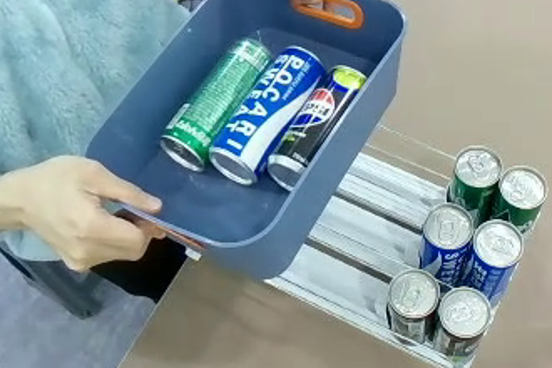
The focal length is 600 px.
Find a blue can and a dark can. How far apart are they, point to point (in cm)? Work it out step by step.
Blue can: pixel (241, 149), depth ≈ 54.3 cm
Dark can: pixel (412, 291), depth ≈ 58.9 cm
Offset in the image plane ≈ 20.9 cm
Depth offset = 58.9 − 54.3 = 4.6 cm
Straight-line distance = √(offset in the image plane² + depth offset²) = √(20.9² + 4.6²) = 21.4 cm
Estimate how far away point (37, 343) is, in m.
1.658
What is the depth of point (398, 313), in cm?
58.6
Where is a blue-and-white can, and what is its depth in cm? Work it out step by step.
Pixel: (499, 241)
Opposite edges: (472, 250), (515, 270)
Size in pixels = √((515 − 472)² + (270 − 250)²) = 47 px
Physical size ≈ 4.7 cm
Distance from the camera = focal length × physical size / size in pixels = 600 × 4.7 / 47 = 60.0 cm
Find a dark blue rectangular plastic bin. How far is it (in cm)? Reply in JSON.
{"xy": [268, 243], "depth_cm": 48.9}
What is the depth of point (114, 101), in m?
0.659
